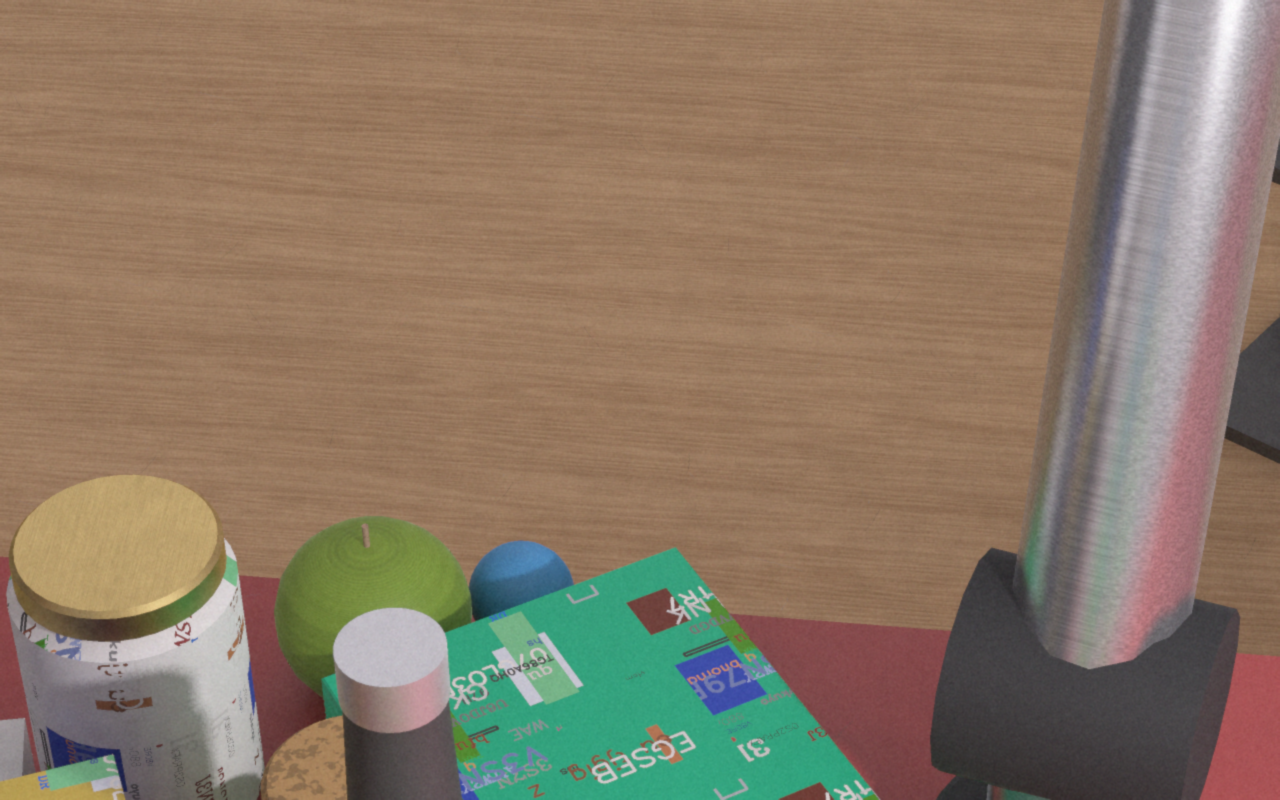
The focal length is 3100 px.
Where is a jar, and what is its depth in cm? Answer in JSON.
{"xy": [136, 639], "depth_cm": 109.3}
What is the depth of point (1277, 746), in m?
1.200
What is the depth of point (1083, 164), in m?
0.985
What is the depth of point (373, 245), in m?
2.807
